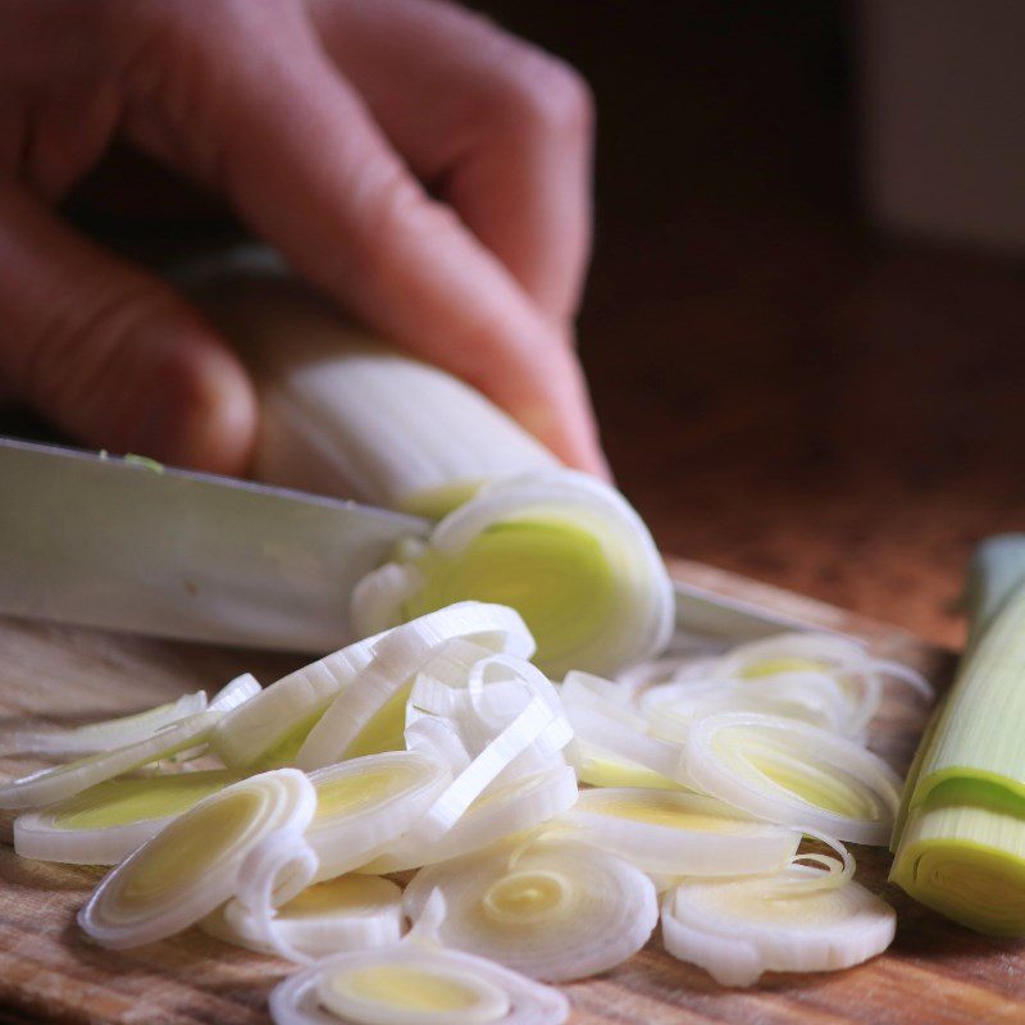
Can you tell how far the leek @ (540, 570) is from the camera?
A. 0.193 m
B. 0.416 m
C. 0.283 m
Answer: C
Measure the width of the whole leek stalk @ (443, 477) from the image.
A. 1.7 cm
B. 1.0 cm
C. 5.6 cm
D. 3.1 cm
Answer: D
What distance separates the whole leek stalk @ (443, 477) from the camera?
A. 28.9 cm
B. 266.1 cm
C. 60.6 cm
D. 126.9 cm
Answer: A
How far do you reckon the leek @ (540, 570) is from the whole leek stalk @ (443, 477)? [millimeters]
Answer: 17 mm
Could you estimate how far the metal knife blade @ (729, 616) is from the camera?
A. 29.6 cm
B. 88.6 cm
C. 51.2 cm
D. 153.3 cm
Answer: A
